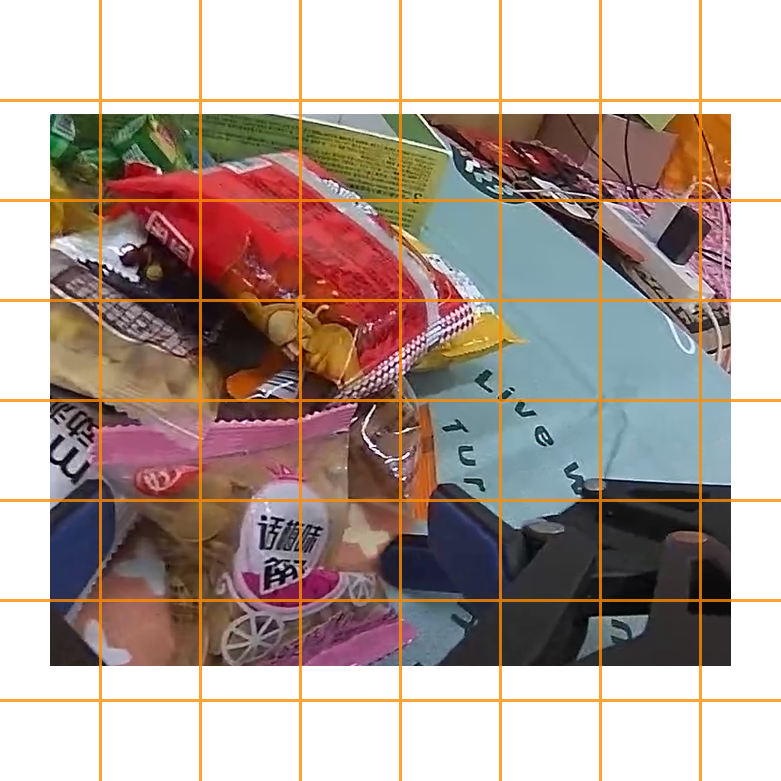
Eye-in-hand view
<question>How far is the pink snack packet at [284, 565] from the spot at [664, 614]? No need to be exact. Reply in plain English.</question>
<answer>Roughly 9 cm.</answer>
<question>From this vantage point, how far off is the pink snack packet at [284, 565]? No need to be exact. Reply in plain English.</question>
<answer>14 cm from the camera.</answer>
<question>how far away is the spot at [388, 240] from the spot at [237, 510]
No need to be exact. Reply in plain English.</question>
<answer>That's roughly 11 cm.</answer>
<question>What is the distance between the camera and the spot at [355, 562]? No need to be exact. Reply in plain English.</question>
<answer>Estimated at 20 cm.</answer>
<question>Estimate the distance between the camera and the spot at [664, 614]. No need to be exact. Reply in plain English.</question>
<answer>Approximately 8 cm.</answer>
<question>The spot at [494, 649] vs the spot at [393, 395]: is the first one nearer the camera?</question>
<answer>yep</answer>
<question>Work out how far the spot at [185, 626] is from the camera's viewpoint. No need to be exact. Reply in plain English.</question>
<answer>I'd estimate 15 cm.</answer>
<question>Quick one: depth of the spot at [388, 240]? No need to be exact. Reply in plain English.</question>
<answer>It's roughly 22 cm from the lens.</answer>
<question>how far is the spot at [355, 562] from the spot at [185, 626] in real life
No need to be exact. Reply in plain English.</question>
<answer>6 cm or so.</answer>
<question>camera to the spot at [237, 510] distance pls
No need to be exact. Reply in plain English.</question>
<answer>14 cm or so.</answer>
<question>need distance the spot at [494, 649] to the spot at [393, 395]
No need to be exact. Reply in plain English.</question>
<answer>Roughly 14 cm in a straight line.</answer>
